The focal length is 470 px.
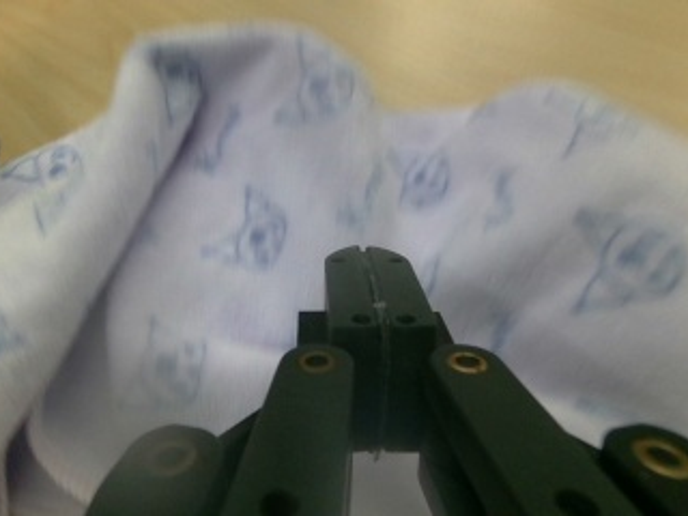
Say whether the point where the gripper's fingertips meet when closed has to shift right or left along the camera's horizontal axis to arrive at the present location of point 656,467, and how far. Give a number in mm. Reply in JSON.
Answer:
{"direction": "right", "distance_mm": 33}

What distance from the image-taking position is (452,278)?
0.164 meters

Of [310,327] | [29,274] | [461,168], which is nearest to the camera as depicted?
[310,327]

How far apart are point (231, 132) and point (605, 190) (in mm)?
148

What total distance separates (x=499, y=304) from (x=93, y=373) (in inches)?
5.45

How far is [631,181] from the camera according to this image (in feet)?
0.550

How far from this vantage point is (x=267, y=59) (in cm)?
20.5

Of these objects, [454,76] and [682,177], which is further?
[454,76]

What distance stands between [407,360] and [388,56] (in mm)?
196

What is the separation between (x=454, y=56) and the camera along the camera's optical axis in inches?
9.13

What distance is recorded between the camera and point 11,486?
0.132m

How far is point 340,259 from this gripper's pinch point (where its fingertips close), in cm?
0.8

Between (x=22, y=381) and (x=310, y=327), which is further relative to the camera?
(x=22, y=381)

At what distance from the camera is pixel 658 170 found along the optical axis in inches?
6.65

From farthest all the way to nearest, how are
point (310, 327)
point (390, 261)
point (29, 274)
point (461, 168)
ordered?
1. point (461, 168)
2. point (29, 274)
3. point (390, 261)
4. point (310, 327)

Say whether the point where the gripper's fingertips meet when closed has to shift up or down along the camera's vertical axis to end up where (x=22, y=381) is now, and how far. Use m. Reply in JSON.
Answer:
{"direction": "down", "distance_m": 0.028}

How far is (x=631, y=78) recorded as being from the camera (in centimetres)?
21.3

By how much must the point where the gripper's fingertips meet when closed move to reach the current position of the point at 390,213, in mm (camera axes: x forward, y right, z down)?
(71, 14, -24)

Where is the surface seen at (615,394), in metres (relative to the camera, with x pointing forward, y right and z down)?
(0.131, 0.074, 0.038)

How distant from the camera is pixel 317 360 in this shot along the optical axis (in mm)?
74

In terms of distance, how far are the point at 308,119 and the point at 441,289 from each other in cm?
9.0

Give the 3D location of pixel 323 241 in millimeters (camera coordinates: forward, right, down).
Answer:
(174, -8, -6)

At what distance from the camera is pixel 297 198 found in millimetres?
183

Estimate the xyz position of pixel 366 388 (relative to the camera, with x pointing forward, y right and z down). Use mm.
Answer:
(80, 4, 22)

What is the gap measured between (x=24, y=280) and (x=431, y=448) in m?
0.132

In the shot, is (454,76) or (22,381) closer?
(22,381)
